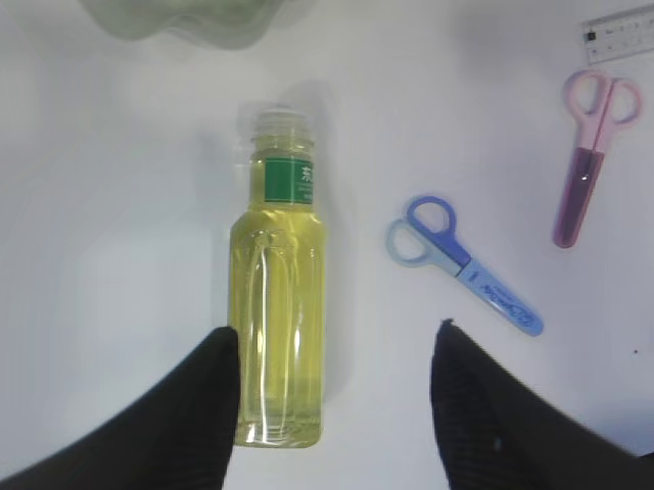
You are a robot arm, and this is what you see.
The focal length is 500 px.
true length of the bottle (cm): 22
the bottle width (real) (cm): 6
